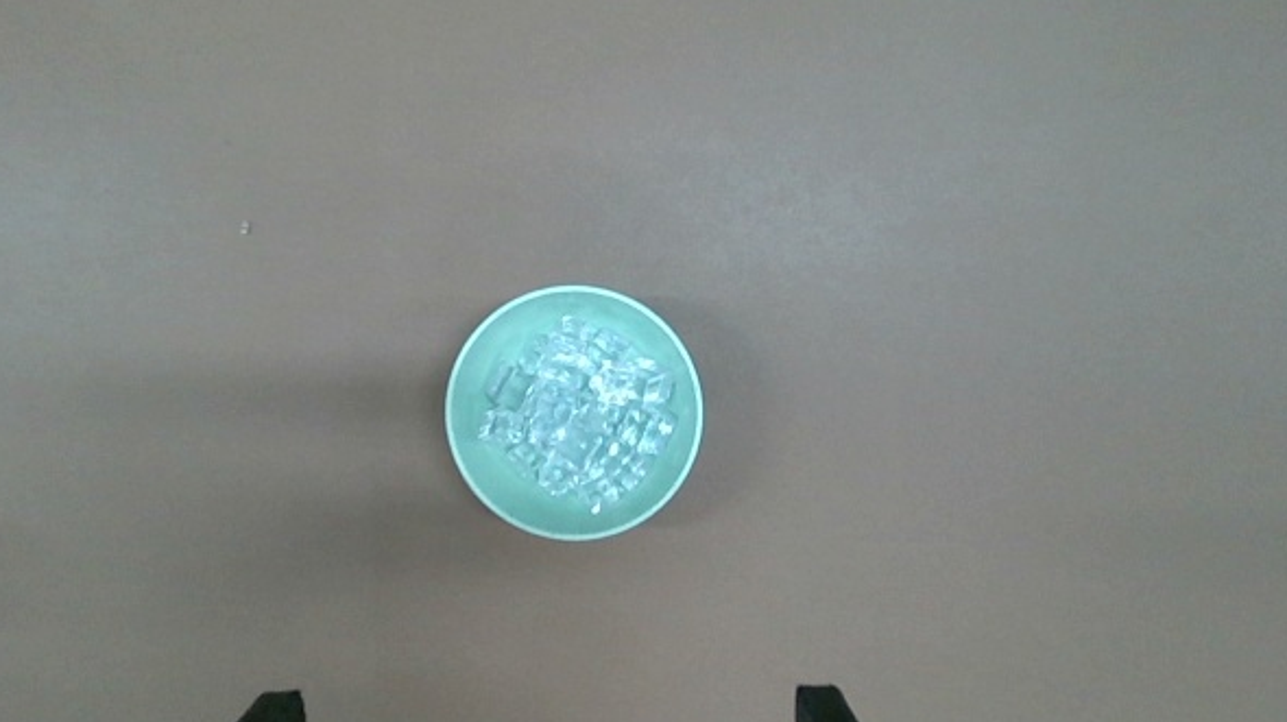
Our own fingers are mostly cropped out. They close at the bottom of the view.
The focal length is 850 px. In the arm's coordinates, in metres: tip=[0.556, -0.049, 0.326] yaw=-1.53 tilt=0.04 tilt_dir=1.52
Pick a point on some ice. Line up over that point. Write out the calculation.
Ice: at (576, 419)
Where the gripper would land: (606, 443)
Offset right in the image ~ -0.016 m
Offset up in the image ~ 0.013 m
Image right, in the arm's axes = (cos(yaw), sin(yaw)) = (cos(-1.53), sin(-1.53)) = (0.041, -0.999)
Image up, in the arm's axes = (-sin(yaw), cos(yaw)) = (0.999, 0.041)
Move = offset right * image right + offset up * image up = -0.016 * (0.041, -0.999) + 0.013 * (0.999, 0.041) = (0.012, 0.017) m
New position = tip + move = (0.556, -0.049) + (0.012, 0.017) = (0.568, -0.032) m
Length of the move = sqrt(0.012**2 + 0.017**2) = 0.021 m
Lined up already (within 0.02 m)? 0.021 >= 0.02, so no
